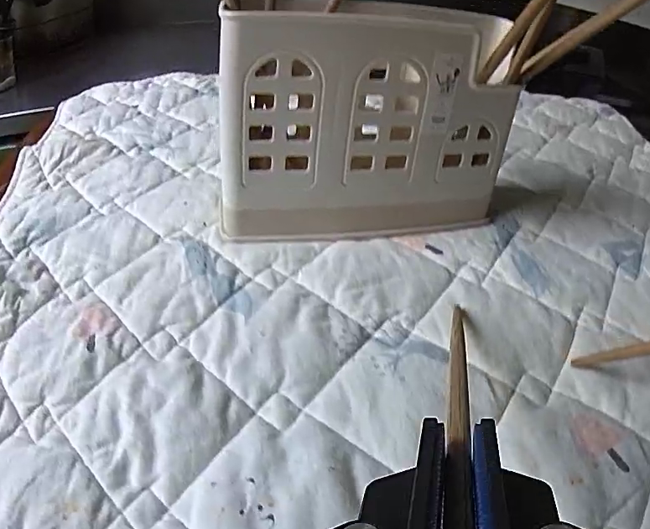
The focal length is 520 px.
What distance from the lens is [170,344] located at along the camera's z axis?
0.261 m

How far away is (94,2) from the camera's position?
0.969 meters

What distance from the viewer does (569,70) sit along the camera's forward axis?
87.9 cm

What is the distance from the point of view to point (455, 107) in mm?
304

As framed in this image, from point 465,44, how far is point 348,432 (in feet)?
0.728

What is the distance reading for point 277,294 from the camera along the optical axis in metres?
0.294

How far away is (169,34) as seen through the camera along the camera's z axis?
94.9 centimetres

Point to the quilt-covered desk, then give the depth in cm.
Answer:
(121, 391), 23.5 cm

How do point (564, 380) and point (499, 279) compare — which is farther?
point (499, 279)

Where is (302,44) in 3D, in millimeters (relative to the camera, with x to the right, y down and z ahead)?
(-17, -118, 265)

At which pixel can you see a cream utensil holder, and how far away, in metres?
(364, 131), 0.308 metres

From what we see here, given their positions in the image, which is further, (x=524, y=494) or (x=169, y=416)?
(x=169, y=416)

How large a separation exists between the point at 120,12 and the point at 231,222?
3.115ft

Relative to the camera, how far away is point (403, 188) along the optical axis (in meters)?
0.332

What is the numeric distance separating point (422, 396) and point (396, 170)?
0.150 metres

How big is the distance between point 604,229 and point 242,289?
286 mm

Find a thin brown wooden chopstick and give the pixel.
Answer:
(458, 400)

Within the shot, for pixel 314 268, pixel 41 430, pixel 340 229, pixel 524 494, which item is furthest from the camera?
pixel 340 229

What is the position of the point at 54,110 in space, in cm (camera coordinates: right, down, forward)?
(-38.1, -20.8, 61.8)

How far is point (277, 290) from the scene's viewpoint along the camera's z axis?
298 millimetres
